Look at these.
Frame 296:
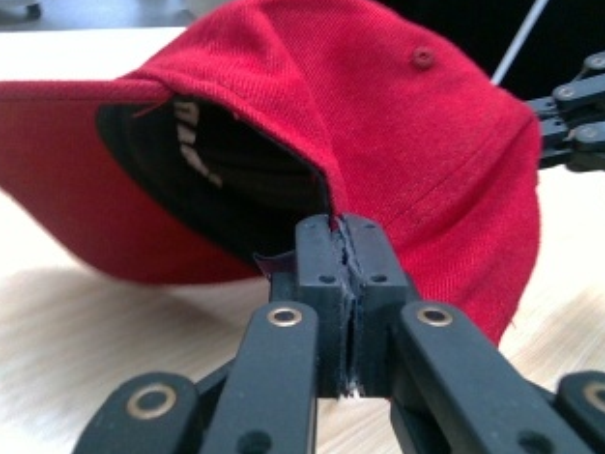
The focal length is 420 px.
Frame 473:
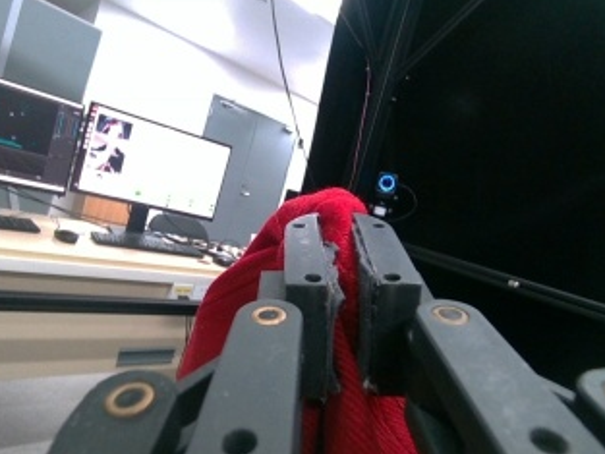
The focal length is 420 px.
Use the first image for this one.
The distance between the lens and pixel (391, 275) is 0.083 m.
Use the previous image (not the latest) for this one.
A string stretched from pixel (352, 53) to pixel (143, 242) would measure 0.126 m.
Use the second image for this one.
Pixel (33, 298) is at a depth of 0.942 m.
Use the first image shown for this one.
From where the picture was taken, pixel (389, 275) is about 0.083 m away.
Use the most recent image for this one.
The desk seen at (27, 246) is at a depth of 1.243 m.
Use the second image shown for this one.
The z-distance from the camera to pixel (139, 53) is 4.257 m.
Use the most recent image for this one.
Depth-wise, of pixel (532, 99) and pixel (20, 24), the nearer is pixel (532, 99).
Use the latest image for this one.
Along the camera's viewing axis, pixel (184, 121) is 4.705 m out.
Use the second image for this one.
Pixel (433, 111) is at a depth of 1.422 m.
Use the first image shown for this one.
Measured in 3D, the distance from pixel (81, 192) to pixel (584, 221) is 0.462 m.
